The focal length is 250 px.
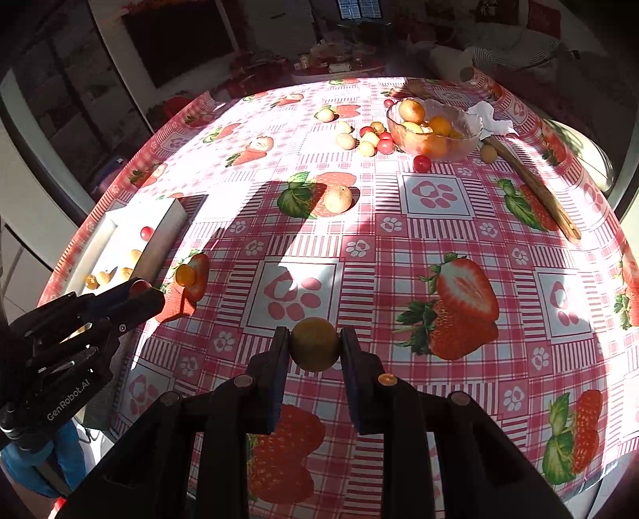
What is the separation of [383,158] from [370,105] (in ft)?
0.664

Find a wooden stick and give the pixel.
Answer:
(535, 192)

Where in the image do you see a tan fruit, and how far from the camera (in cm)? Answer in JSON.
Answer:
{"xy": [338, 199], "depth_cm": 21.2}

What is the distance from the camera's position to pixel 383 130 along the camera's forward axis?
11.46 inches

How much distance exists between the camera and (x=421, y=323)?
0.158 meters

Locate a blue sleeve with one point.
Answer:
(36,463)

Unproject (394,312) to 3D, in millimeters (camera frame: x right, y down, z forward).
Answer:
(58, 28, 167)

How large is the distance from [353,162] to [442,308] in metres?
0.199

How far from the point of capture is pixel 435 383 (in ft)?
0.439

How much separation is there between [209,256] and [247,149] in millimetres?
211

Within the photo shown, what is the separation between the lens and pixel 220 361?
173 mm

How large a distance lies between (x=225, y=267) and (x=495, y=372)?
0.243 metres

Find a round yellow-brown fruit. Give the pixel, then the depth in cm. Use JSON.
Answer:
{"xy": [314, 349], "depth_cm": 10.5}

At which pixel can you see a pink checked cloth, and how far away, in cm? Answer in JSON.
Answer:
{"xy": [439, 224], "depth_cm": 19.9}

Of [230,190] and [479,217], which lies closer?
[479,217]

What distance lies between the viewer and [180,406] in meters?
0.060

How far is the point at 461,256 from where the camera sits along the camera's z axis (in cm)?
17.7

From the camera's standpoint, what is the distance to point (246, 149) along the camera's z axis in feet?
1.146

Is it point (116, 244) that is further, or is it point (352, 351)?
point (116, 244)

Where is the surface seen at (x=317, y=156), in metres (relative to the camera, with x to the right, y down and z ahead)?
(0.006, -0.151, 0.294)

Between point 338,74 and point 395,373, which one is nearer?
point 395,373

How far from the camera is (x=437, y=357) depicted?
5.63 inches
